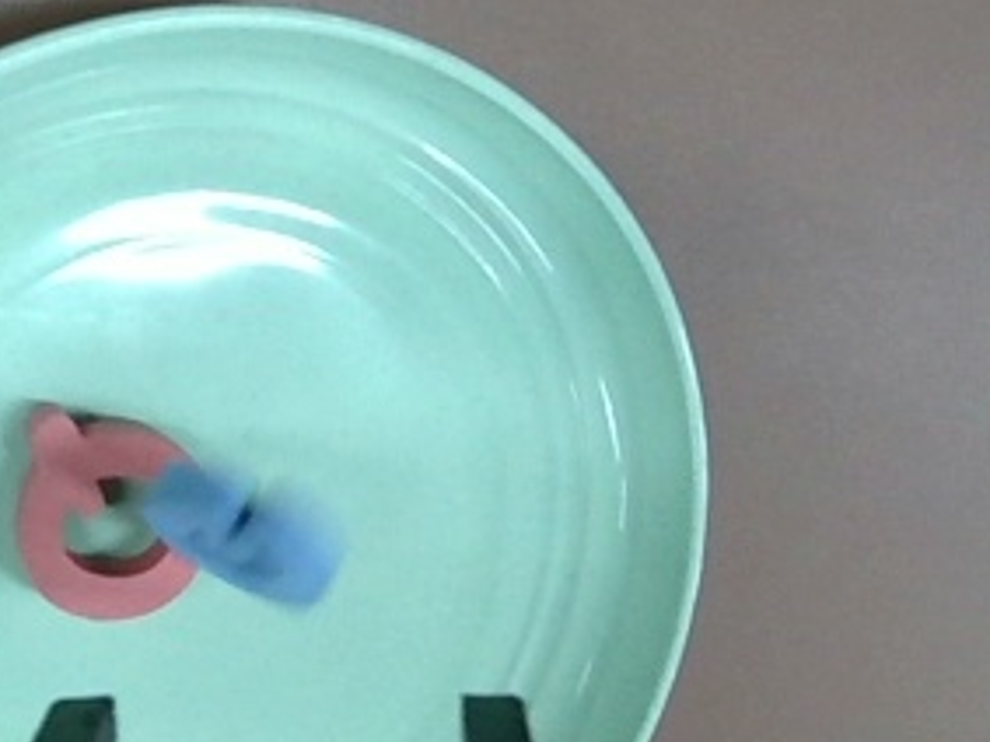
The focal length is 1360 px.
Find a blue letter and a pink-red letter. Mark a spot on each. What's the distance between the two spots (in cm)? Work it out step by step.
Blue letter: pixel (257, 533), depth ≈ 23.8 cm
Pink-red letter: pixel (89, 519), depth ≈ 22.5 cm
Gap in the image plane ≈ 2.7 cm
Depth gap = 23.8 - 22.5 = 1.3 cm
Total distance = sqrt(gap in the image plane^2 + depth gap^2) = sqrt(2.7^2 + 1.3^2) = 3.0 cm
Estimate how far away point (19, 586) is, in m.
0.223
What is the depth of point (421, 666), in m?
0.262
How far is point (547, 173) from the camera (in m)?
0.236
